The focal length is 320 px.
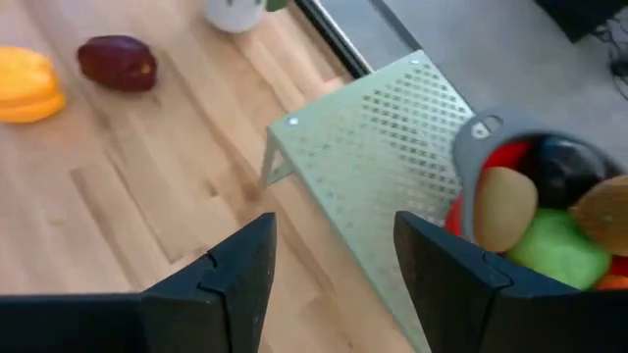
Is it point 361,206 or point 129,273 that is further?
point 129,273

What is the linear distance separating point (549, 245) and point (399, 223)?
204mm

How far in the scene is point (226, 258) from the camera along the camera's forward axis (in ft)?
0.240

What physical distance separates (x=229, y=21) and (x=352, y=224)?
34.6cm

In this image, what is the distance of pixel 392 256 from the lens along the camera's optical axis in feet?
0.923

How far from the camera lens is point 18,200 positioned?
0.345 metres

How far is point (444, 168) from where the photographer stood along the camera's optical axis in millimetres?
326

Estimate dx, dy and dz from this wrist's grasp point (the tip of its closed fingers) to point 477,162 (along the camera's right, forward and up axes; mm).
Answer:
(114, 131, 27)

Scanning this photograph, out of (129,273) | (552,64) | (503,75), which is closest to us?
(129,273)

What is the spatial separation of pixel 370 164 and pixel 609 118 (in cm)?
252.8

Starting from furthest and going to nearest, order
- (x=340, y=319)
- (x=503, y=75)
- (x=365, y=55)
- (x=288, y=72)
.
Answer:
(x=503, y=75) → (x=365, y=55) → (x=288, y=72) → (x=340, y=319)

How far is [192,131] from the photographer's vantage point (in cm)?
41.8

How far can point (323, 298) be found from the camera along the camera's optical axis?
386 mm

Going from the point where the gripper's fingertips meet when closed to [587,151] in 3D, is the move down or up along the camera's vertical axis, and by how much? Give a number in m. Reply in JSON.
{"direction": "up", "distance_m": 0.036}

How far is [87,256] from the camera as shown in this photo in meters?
0.343

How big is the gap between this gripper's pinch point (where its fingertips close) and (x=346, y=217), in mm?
177

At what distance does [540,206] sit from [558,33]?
2650mm

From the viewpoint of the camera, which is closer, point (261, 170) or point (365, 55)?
point (261, 170)

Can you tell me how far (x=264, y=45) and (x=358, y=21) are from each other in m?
1.477

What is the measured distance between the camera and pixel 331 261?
1.325ft

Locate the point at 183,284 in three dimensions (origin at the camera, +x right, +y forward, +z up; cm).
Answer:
(-2.5, 6.2, -2.2)

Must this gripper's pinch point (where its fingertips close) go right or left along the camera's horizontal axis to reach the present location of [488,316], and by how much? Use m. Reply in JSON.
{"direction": "right", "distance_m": 0.022}

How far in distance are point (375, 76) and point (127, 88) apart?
299mm

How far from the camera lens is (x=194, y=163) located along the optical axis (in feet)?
1.330

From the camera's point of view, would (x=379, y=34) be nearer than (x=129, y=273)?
No

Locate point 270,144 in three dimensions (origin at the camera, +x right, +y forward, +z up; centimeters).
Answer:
(-4.2, 32.0, 2.9)

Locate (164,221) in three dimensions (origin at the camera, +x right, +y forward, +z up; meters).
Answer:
(-0.174, 0.374, -0.056)
